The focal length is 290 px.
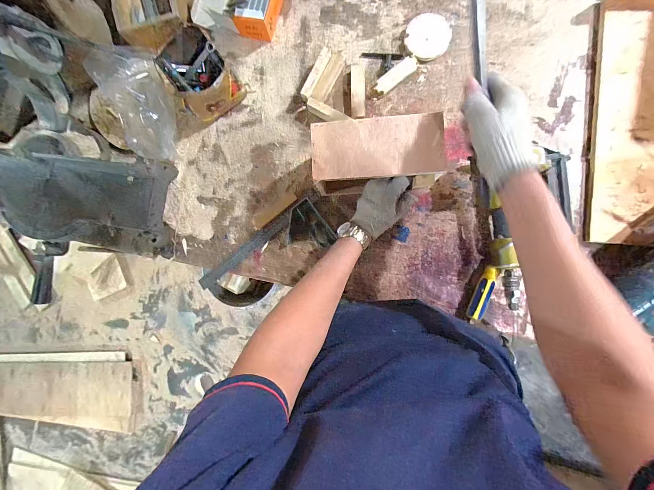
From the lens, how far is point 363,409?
0.874ft

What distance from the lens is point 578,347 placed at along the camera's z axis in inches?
11.69

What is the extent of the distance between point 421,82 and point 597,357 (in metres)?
0.485

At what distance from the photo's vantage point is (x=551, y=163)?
462 mm

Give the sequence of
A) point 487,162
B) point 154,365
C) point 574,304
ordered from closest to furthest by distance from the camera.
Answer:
point 574,304
point 487,162
point 154,365

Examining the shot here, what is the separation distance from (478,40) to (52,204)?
762 millimetres

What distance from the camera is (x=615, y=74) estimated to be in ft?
1.542

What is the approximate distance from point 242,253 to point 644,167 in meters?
0.700

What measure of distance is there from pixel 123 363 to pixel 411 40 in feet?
5.358

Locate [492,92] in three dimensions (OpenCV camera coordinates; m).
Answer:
(0.205, -0.190, 0.359)

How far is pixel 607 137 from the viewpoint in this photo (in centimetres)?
47.8

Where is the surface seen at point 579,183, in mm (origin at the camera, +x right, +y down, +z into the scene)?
(430, -104, 493)

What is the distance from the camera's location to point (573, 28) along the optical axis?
501mm

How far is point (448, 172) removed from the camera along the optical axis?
522mm

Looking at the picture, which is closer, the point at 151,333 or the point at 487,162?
the point at 487,162

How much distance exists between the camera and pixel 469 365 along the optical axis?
0.331 meters

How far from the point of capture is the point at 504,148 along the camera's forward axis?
0.327m

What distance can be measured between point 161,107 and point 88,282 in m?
1.219

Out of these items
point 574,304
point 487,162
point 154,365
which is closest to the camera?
point 574,304

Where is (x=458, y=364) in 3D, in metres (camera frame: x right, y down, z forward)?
(0.152, 0.138, 0.334)

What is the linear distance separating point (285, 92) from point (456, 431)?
583mm

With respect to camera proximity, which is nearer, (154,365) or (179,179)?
(179,179)
